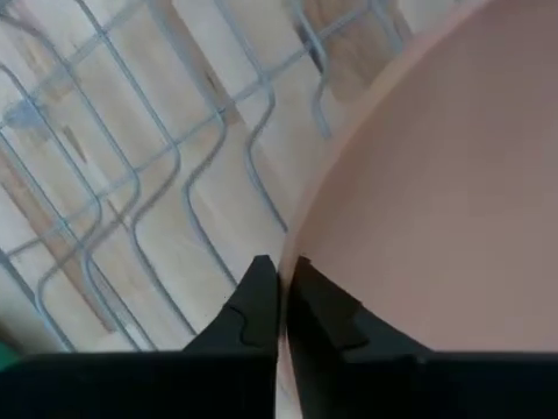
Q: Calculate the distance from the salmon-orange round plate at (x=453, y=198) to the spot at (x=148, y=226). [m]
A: approx. 0.158 m
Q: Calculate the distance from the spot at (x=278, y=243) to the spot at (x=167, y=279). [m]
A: approx. 0.071 m
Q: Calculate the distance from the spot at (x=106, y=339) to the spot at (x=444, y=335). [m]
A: approx. 0.202 m
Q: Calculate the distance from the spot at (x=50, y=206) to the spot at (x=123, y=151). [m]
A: approx. 0.062 m
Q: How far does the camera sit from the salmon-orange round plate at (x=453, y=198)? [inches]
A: approx. 5.1 in
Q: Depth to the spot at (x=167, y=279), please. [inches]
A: approx. 8.7 in
